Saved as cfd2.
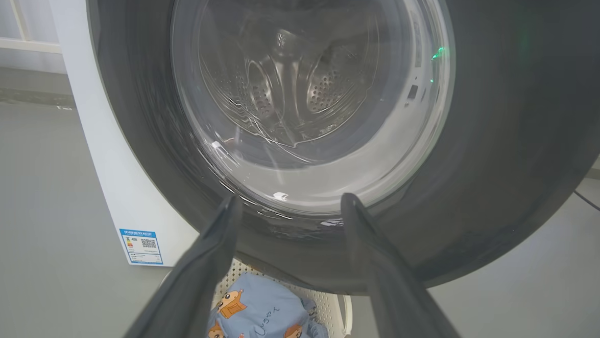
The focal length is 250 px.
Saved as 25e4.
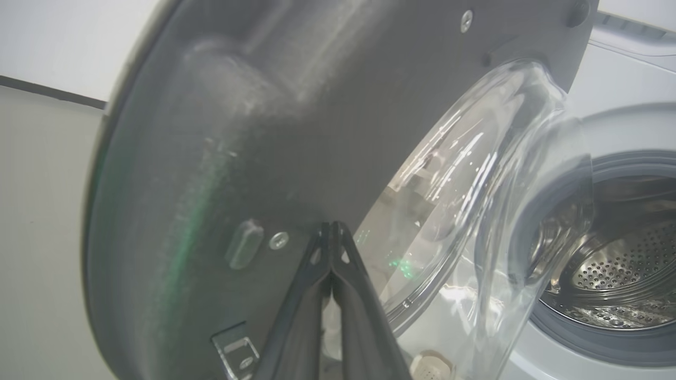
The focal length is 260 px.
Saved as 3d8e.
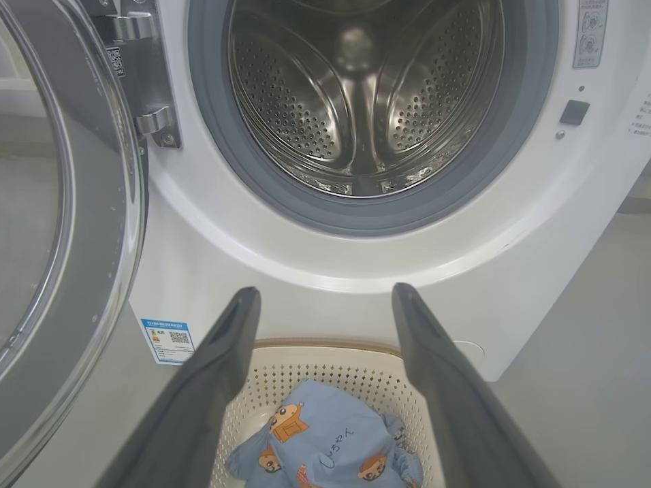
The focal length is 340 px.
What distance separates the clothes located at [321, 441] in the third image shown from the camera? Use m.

Somewhere near 0.402 m.

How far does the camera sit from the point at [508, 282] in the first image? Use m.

Its depth is about 0.706 m.

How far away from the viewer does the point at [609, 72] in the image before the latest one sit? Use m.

Looks like 0.312 m.

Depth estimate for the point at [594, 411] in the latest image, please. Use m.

About 0.553 m from the camera.

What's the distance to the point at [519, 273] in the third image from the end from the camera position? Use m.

Looks like 0.743 m.

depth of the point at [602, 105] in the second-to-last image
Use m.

Looks like 0.321 m.

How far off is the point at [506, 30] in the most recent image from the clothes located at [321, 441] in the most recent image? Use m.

0.471 m

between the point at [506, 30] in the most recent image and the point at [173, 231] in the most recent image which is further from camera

Probably the point at [173, 231] in the most recent image.

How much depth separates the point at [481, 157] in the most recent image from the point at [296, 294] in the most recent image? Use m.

Something like 0.101 m.

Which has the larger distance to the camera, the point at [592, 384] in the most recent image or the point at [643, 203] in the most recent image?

The point at [643, 203] in the most recent image, I'd say.

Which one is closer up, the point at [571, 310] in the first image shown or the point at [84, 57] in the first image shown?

The point at [84, 57] in the first image shown is closest.

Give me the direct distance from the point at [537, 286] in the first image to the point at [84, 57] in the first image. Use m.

1.143 m

